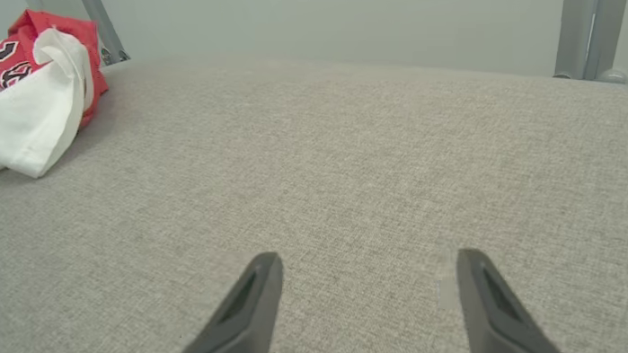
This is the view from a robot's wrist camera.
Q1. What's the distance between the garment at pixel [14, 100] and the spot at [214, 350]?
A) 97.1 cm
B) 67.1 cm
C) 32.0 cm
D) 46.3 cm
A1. C

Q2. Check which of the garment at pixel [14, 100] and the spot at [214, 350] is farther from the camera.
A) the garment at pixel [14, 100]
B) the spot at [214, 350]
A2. A

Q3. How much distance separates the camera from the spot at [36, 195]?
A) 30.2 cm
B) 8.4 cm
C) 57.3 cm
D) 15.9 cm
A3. A

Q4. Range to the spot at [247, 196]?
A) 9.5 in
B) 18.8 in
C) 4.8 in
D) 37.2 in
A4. A

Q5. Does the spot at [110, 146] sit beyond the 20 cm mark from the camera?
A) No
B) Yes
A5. B

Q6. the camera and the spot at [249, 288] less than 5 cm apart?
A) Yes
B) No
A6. B

